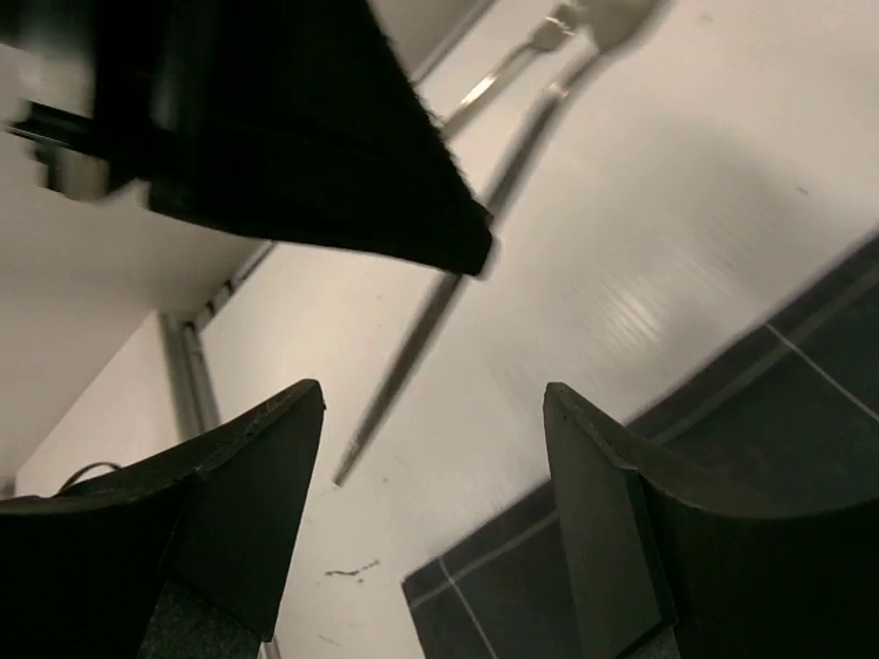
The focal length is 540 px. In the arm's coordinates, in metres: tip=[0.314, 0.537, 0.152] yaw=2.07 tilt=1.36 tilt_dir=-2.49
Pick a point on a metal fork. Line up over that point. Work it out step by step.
Metal fork: at (563, 21)
Spot straight below the gripper: (598, 467)
Offset right in the picture ≈ 0.014 m (measured parallel to the ground, though from here the point appears left of the landing spot)
Offset up in the picture ≈ 0.279 m
Picture right, in the arm's axes = (cos(yaw), sin(yaw)) = (cos(2.07), sin(2.07)) = (-0.479, 0.878)
Picture up, in the arm's axes = (-sin(yaw), cos(yaw)) = (-0.878, -0.479)
Move = offset right × picture right + offset up × picture up = 0.014 × (-0.479, 0.878) + 0.279 × (-0.878, -0.479) = (-0.252, -0.121) m
Goal = tip + move = (0.314, 0.537) + (-0.252, -0.121) = (0.062, 0.416) m
Distance to move = √((-0.252)² + (-0.121)²) = 0.280 m
Lined up before the move (within 0.02 m)? 0.280 ≥ 0.02, so no
